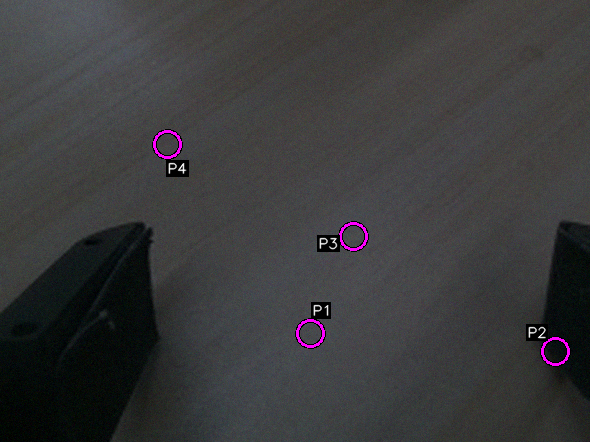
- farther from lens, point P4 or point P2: point P4
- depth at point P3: 11.6 centimetres
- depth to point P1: 10.6 centimetres
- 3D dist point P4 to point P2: 9.1 centimetres
